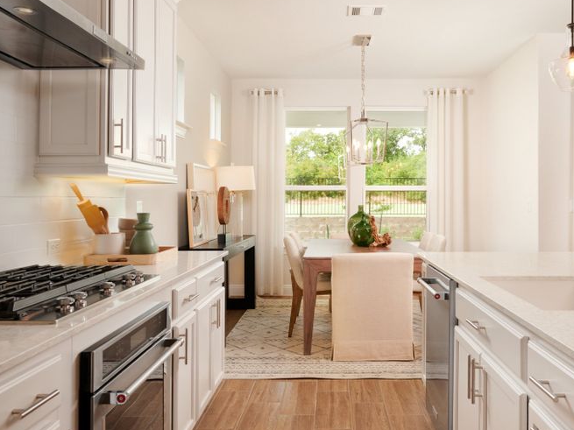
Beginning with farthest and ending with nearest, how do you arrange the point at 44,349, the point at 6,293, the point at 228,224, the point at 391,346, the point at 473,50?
the point at 228,224
the point at 473,50
the point at 391,346
the point at 6,293
the point at 44,349

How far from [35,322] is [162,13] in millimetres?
1936

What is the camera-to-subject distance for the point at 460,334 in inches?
69.5

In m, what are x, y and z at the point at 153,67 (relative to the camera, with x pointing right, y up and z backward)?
(-0.69, 0.77, -2.48)

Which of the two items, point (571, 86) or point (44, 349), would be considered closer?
point (44, 349)

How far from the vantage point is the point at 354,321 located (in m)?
3.25

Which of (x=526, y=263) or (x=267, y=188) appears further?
(x=267, y=188)

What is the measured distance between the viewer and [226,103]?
5.51 meters

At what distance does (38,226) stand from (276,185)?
12.1 feet

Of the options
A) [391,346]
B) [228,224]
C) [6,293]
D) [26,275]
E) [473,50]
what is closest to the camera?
[6,293]

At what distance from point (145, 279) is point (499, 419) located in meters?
1.36

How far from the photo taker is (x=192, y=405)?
225 cm

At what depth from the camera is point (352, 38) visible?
416 centimetres

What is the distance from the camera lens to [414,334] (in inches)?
155

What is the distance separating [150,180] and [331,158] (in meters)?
3.54

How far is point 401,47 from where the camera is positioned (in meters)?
4.36

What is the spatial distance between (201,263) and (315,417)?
3.46 feet

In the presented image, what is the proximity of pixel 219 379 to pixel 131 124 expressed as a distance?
61.2 inches

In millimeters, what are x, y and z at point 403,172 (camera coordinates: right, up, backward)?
(1480, 543, -5698)

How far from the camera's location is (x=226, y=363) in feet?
11.0

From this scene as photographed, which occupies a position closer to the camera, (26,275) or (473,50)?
(26,275)

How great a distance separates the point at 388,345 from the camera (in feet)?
10.6

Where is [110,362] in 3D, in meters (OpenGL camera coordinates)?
(-0.50, -0.42, -1.39)
